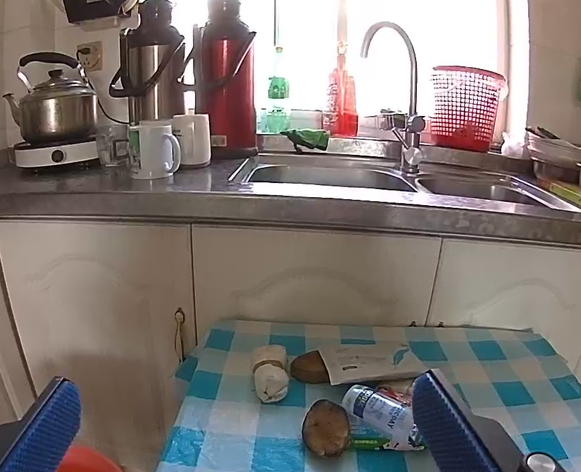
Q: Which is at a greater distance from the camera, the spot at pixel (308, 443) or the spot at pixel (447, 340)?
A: the spot at pixel (447, 340)
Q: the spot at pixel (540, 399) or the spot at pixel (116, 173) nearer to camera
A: the spot at pixel (540, 399)
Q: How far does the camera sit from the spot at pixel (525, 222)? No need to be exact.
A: around 59 centimetres
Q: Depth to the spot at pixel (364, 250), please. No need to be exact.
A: around 64 centimetres
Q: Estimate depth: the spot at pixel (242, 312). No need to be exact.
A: around 68 centimetres
